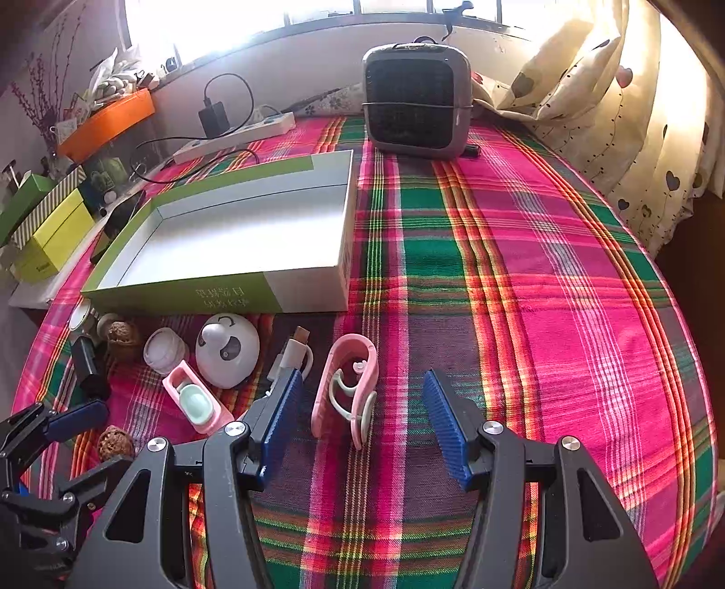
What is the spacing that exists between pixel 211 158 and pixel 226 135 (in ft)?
0.177

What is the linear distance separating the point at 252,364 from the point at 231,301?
42mm

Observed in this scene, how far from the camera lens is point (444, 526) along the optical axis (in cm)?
8.3

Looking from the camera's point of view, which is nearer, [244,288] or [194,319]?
[244,288]

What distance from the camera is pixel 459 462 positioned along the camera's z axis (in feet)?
0.222

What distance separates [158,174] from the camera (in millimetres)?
434

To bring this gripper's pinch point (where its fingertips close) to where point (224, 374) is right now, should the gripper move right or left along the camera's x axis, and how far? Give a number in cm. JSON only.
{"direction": "left", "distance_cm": 6.8}

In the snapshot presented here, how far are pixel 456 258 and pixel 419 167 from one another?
14.0 centimetres

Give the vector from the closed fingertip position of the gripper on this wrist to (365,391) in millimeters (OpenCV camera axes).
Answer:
(1, 1, -13)

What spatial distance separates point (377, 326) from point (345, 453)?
2.65 inches

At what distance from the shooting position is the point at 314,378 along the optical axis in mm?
133

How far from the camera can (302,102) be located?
0.447m

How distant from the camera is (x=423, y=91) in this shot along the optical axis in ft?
0.684

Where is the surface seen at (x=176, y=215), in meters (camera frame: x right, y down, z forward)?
(-0.214, -0.103, 0.262)

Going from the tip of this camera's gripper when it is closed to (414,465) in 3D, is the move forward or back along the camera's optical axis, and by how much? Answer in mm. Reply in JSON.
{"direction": "back", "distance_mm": 27}

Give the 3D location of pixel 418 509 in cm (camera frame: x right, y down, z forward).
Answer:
(2.3, 8.4, 9.0)

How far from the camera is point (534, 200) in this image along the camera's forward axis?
0.212 meters

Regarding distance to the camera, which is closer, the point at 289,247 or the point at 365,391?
the point at 365,391

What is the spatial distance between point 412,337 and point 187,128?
71.2 centimetres

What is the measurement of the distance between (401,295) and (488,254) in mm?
71

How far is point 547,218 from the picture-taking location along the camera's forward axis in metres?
0.196

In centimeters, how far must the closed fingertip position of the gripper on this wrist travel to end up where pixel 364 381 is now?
1.3

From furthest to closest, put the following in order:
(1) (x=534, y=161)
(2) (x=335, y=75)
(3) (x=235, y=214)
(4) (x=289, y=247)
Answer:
1. (2) (x=335, y=75)
2. (1) (x=534, y=161)
3. (3) (x=235, y=214)
4. (4) (x=289, y=247)

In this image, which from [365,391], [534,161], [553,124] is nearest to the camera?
[365,391]

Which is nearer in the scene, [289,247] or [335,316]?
[335,316]

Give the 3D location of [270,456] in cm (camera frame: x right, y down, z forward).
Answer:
(-2.6, 4.4, 6.9)

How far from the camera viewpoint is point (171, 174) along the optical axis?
395 millimetres
